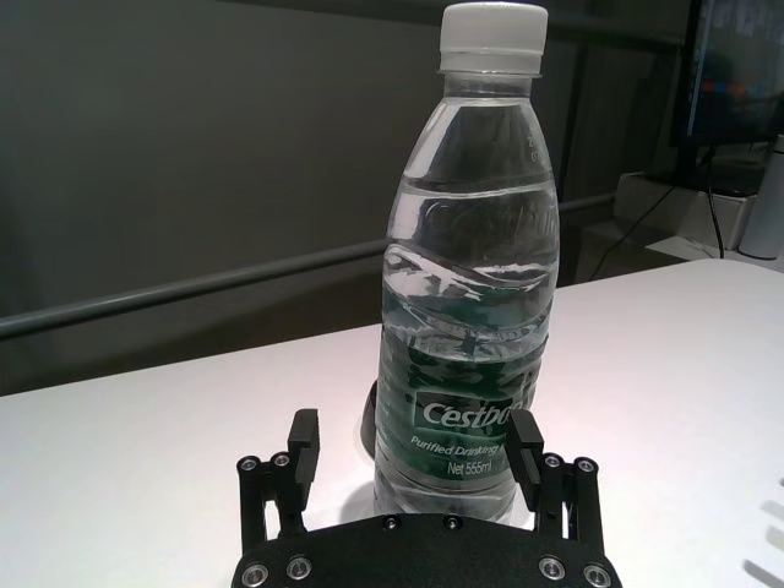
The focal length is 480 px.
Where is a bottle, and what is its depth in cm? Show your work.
Location: (473, 282)
Opposite edges: (386, 250), (557, 271)
Size in the image = sqrt((557 - 386)^2 + (271 - 250)^2) = 172 px
Actual size: about 5.8 cm
Depth = focal length * actual size / size in the image = 480 * 5.8 / 172 = 16.2 cm
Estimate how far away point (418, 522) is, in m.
0.108
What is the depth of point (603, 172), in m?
1.311
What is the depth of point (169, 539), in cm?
22.7
